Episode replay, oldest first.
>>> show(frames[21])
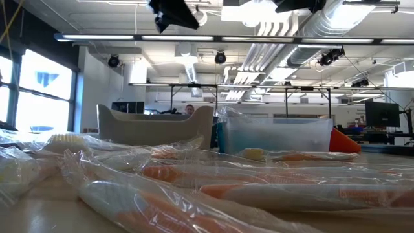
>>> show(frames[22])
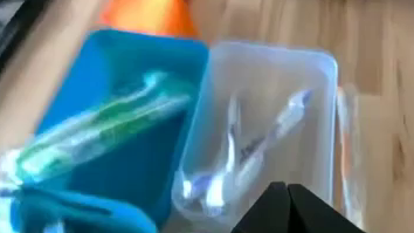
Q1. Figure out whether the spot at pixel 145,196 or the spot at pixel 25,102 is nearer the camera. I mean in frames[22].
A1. the spot at pixel 145,196

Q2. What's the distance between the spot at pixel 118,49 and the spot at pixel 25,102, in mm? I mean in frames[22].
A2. 124 mm

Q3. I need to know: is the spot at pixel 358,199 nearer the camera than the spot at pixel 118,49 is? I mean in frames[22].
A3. yes

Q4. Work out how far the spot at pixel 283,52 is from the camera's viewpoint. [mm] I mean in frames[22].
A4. 382 mm

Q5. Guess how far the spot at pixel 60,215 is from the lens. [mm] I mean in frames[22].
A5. 322 mm

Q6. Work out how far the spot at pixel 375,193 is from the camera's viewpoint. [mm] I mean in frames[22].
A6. 351 mm

